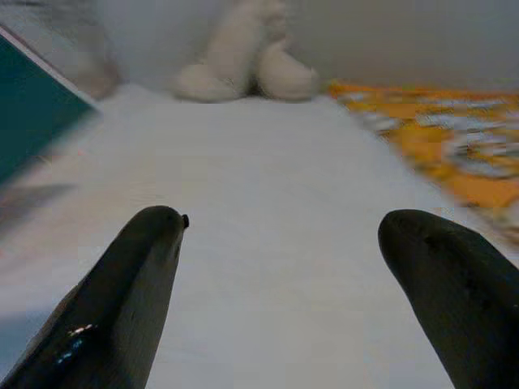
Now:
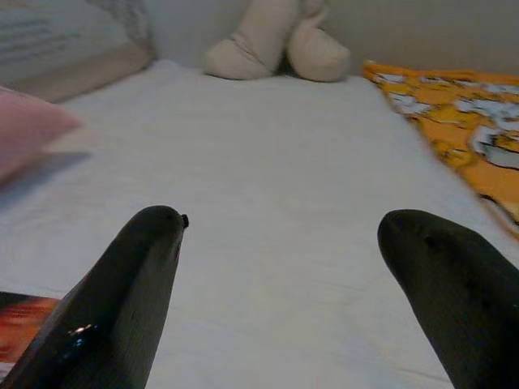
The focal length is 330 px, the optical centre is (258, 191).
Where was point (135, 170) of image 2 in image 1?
[124, 199]
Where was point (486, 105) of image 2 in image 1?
[444, 119]
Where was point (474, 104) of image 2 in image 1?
[433, 119]
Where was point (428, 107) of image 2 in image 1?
[394, 122]
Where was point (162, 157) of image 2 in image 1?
[150, 183]
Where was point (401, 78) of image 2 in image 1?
[363, 96]
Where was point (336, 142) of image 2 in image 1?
[319, 159]
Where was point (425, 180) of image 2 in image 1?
[408, 190]
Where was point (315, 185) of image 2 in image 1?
[310, 202]
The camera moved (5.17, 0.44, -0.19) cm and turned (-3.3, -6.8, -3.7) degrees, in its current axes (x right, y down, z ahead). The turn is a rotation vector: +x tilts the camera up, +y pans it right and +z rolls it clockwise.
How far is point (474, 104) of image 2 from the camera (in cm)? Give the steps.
Same point in image 1: (433, 119)
Lens distortion: small
Corrected for the turn = (433, 119) rotated by (3.3, 6.8, 3.7) degrees = (495, 106)
Shift in x = 495 - 474 = 21 px
Pixels from centre = 495 - 258 = 237 px
Depth = (focal length * move right - pixels from centre * move ahead) / shift = (330 * 5.17 - 237 * (-0.19)) / 21 = (1706.1 - (-45.03)) / 21 = 1751.13 / 21 = 83.4 cm
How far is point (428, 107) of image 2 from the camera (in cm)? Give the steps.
Same point in image 1: (394, 122)
Lens distortion: small
Corrected for the turn = (394, 122) rotated by (3.3, 6.8, 3.7) degrees = (450, 108)
Shift in x = 450 - 428 = 22 px
Pixels from centre = 450 - 258 = 192 px
Depth = (focal length * move right - pixels from centre * move ahead) / shift = (330 * 5.17 - 192 * (-0.19)) / 22 = (1706.1 - (-36.48)) / 22 = 1742.58 / 22 = 79.2 cm
